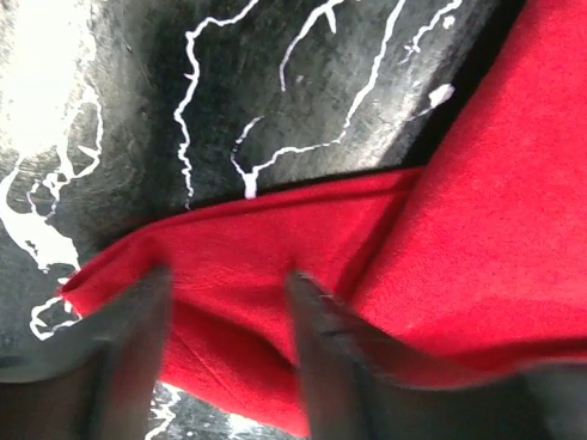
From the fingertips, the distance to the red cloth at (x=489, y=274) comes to 3 inches.
